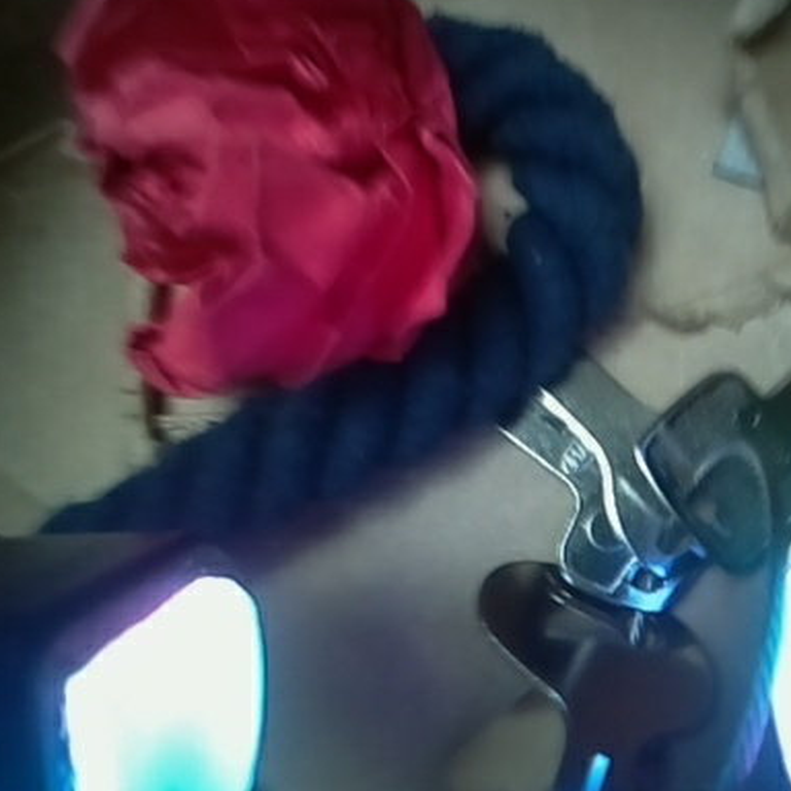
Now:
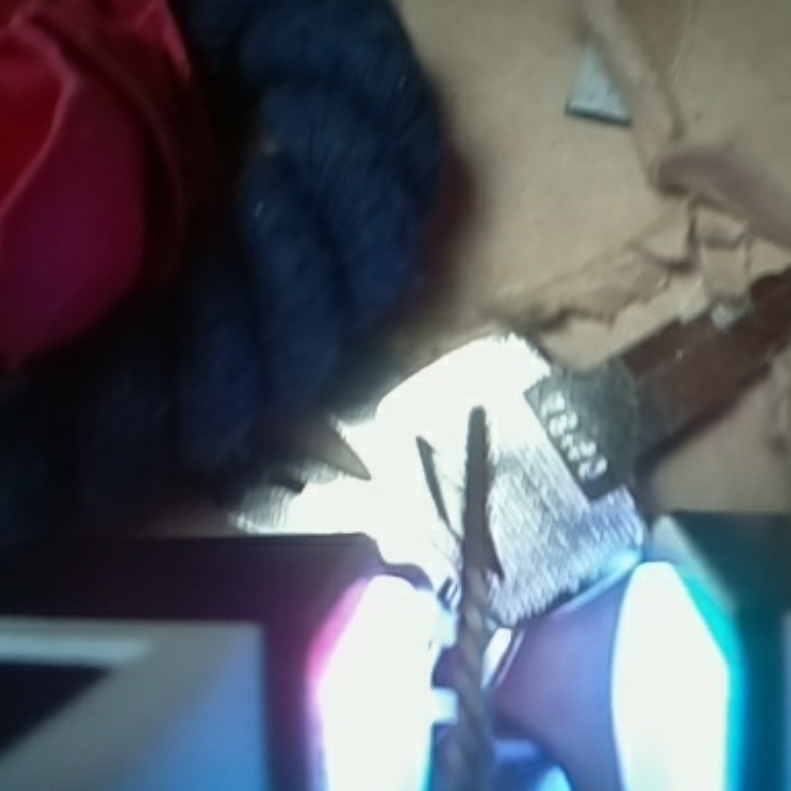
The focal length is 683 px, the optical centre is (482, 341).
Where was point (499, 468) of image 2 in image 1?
moved
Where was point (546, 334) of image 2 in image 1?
[692, 335]
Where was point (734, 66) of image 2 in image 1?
out of view
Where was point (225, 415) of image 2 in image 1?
[506, 389]
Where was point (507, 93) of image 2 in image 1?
[673, 158]
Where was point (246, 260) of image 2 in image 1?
[522, 285]
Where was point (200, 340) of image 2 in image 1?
[493, 339]
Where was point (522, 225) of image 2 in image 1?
[684, 259]
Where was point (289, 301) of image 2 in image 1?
[554, 315]
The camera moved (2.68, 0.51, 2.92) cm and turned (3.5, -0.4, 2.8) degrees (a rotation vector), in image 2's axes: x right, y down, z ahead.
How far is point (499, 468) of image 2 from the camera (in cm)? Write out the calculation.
Same point in image 1: it moved, so can't triangulate
Estimated depth ≈ 6.8 cm
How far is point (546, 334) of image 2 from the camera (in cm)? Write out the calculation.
Same point in image 1: (692, 335)
Lens distortion: small
Corrected for the turn = (692, 335) rotated by (-3.5, 0.4, -2.8) degrees = (698, 366)
Parallax in x = 698 - 546 = 152 px
Pixels from centre = 698 - 482 = 216 px
Depth = (focal length · move right - pixels from centre · move ahead) / parallax = (683 · 2.68 - 216 · 2.92) / 152 = (1830.44 - 630.72) / 152 = 1199.72 / 152 = 7.9 cm
